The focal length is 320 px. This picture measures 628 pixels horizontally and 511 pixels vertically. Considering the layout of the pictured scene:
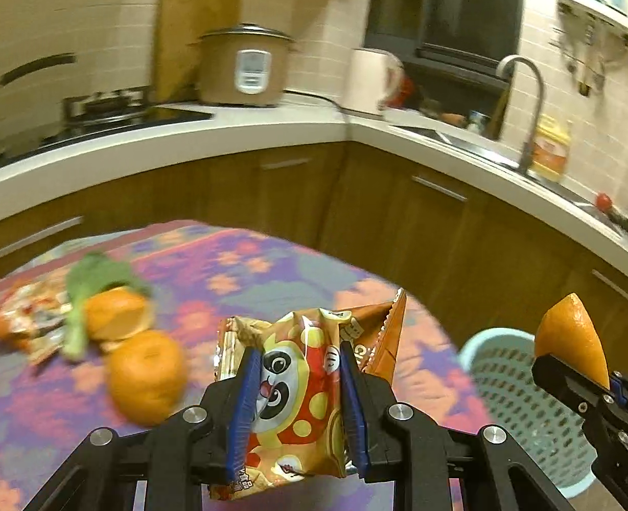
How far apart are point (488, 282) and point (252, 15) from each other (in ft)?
4.025

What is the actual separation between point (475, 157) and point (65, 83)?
3.748 ft

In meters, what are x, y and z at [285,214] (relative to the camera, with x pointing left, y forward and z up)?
(0.068, 0.747, 0.100)

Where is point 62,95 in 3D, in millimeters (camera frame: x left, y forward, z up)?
(711, 598, 483)

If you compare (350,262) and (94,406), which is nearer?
(94,406)

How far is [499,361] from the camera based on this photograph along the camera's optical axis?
16.07 inches

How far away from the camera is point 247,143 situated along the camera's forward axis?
0.542m

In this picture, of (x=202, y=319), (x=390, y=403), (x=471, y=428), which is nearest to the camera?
(x=390, y=403)

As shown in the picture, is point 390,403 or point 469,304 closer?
point 390,403

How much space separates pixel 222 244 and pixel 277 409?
288 millimetres

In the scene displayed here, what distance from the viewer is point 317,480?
0.527 feet

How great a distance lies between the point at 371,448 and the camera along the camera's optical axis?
65mm

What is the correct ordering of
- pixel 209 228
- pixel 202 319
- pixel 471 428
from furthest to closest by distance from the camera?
pixel 209 228
pixel 202 319
pixel 471 428

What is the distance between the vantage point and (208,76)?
735mm

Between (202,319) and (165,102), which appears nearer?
(202,319)

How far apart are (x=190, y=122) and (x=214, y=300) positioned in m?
0.376

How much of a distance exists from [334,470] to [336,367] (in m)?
0.038

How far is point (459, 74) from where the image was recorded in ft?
3.456

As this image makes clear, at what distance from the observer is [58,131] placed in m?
0.409

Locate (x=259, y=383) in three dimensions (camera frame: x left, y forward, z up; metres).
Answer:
(0.020, 0.105, -0.046)

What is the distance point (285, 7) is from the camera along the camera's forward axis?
1.032 metres

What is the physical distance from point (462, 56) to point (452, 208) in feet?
2.749

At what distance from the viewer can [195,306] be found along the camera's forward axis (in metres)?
0.275
